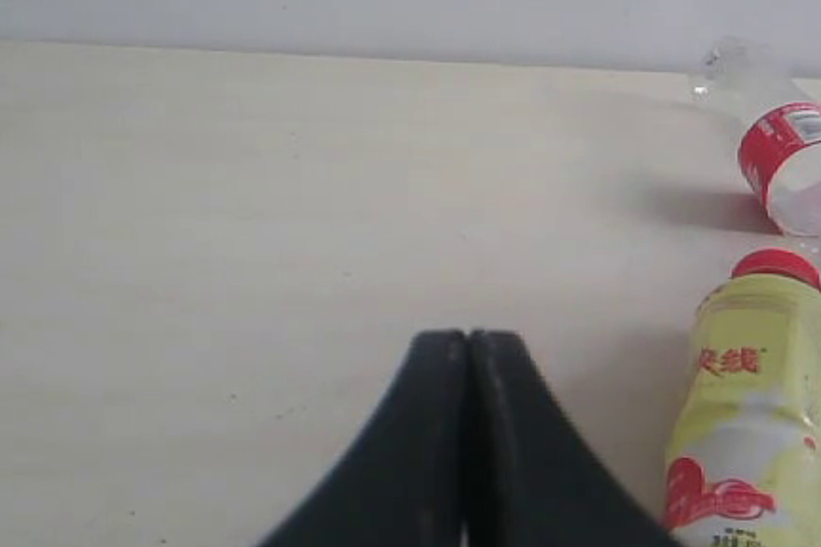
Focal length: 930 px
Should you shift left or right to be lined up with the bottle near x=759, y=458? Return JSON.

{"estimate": "right"}

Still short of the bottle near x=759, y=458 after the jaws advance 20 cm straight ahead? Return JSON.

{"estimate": false}

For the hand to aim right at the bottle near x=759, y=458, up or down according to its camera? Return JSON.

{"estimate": "down"}

